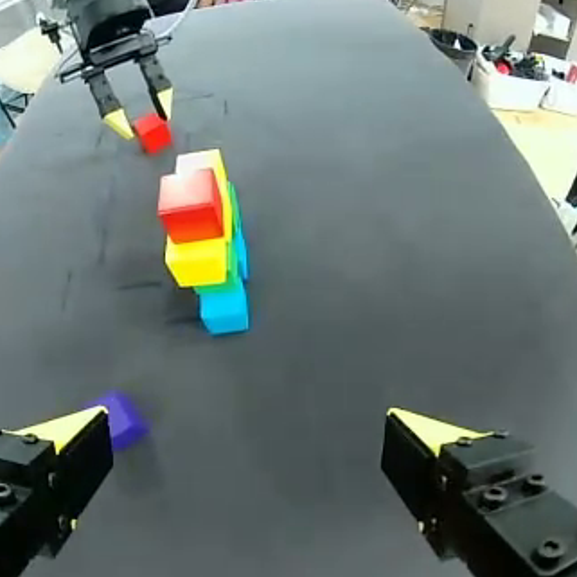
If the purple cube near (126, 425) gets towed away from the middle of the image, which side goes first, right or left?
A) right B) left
B

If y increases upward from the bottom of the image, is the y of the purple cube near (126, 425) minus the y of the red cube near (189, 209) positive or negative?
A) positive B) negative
B

